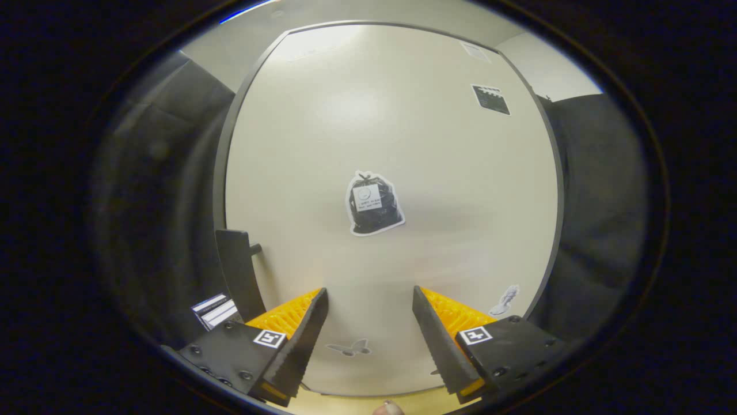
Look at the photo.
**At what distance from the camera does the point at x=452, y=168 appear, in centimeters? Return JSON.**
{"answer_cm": 14.2}

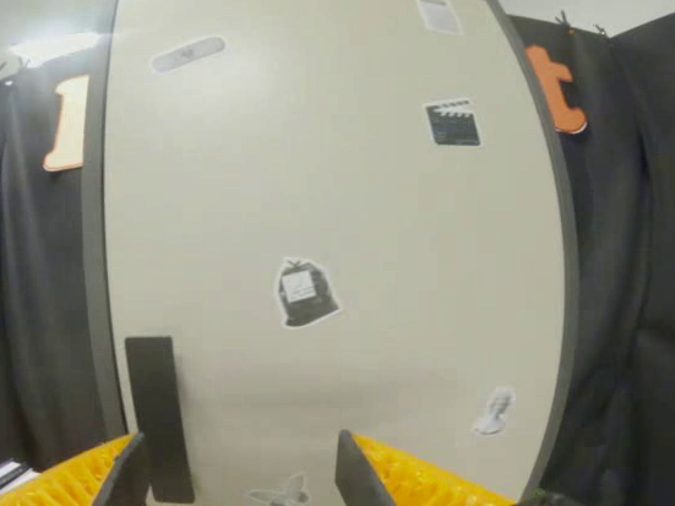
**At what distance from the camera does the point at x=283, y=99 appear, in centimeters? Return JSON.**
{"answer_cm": 27.6}

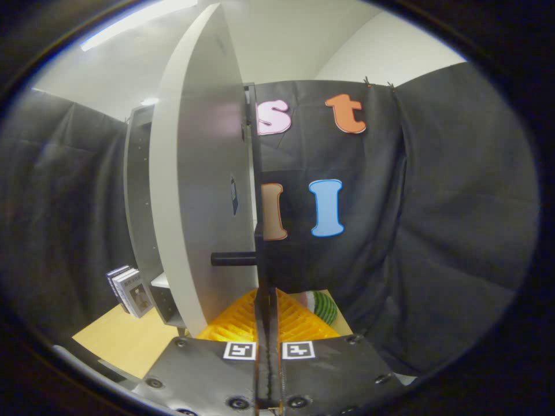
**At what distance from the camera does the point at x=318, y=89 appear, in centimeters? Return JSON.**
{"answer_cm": 78.9}

